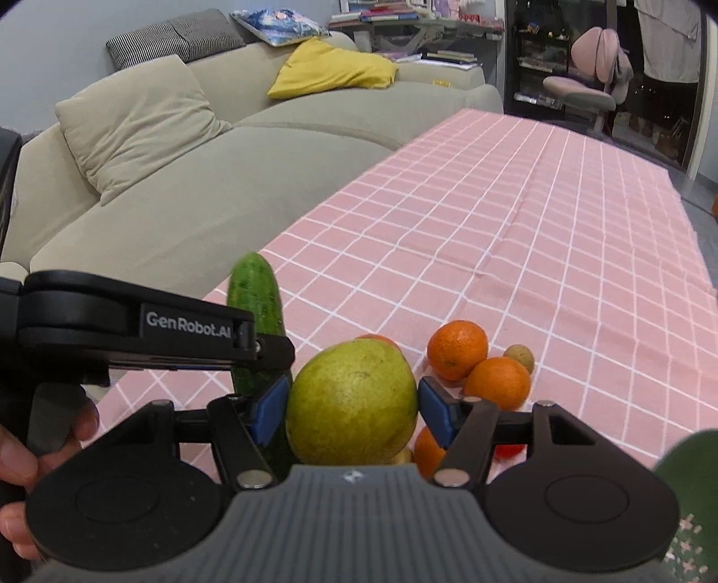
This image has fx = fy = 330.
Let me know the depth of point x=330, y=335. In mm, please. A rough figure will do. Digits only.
289
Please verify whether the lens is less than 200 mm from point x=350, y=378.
Yes
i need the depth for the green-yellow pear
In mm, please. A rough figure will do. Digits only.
111
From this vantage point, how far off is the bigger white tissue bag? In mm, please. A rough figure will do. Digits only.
Bigger white tissue bag not visible
